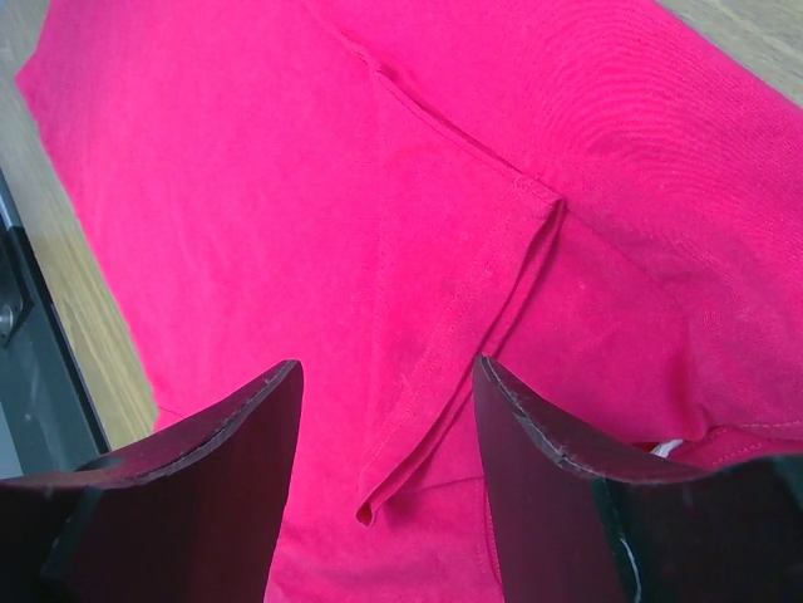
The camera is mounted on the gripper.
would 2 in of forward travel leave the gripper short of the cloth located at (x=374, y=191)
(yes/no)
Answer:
Yes.
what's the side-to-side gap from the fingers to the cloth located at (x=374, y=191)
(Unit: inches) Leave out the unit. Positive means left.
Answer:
+0.4
